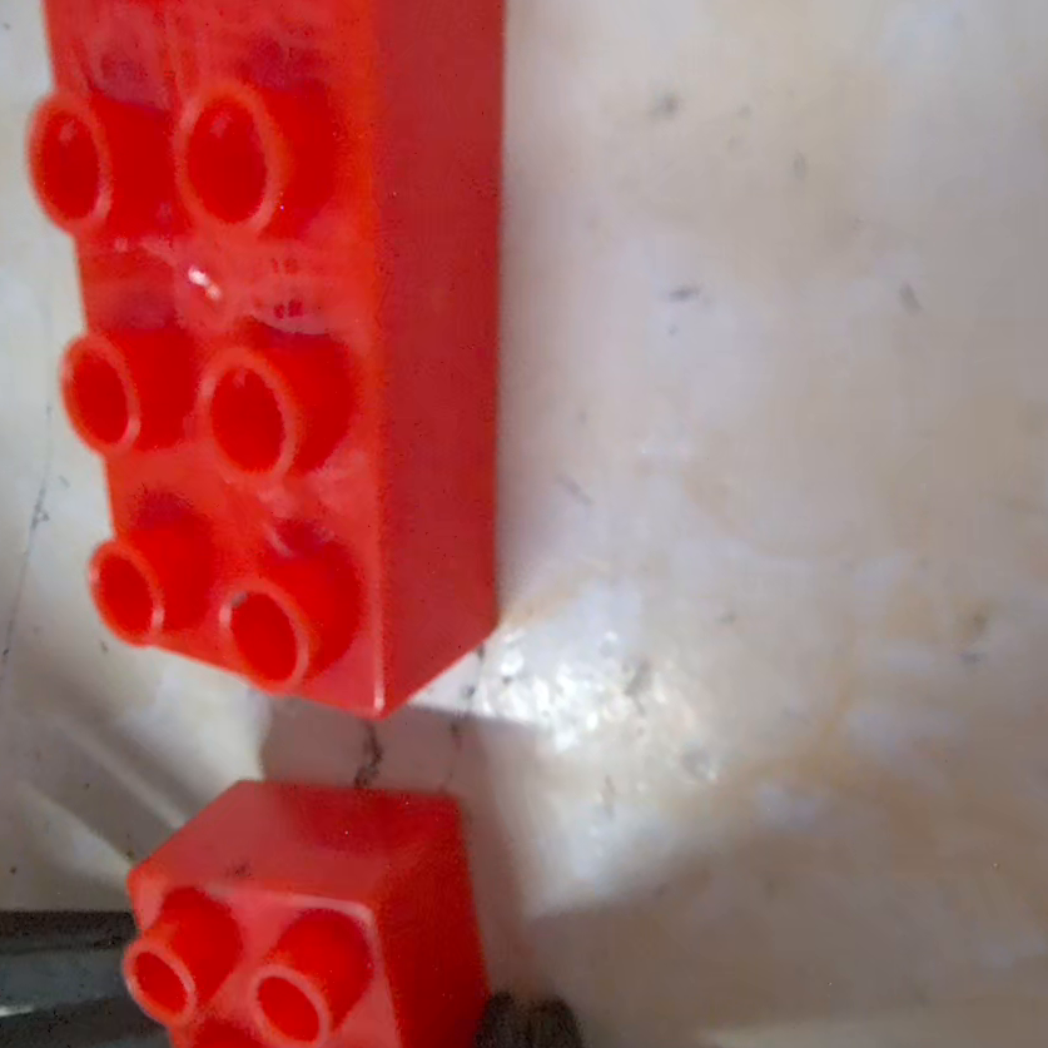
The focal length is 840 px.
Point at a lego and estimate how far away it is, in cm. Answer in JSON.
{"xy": [264, 132], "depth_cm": 5.7}
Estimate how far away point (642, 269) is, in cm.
7.0
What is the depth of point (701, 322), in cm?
6.9
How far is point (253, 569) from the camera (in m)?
0.068
